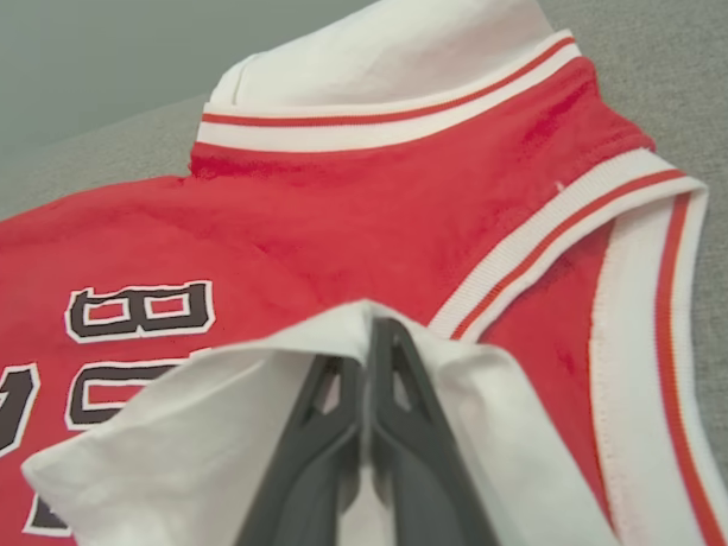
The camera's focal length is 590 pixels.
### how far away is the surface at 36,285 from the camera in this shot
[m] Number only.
0.247

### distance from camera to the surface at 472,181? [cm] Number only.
19.0

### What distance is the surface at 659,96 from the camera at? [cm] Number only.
19.7

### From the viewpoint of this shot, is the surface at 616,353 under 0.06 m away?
no

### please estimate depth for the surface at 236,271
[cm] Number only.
20.8

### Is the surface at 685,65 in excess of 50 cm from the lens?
no

